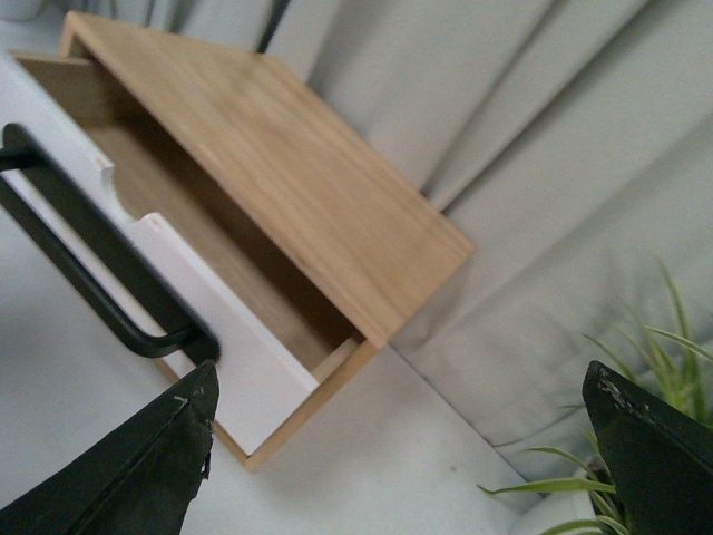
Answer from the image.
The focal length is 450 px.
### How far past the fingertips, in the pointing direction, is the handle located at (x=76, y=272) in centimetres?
Approximately 13.2 cm.

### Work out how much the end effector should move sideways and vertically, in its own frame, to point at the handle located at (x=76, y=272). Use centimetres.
16.2 cm to the left, 5.1 cm down.

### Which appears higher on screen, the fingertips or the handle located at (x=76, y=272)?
The handle located at (x=76, y=272).

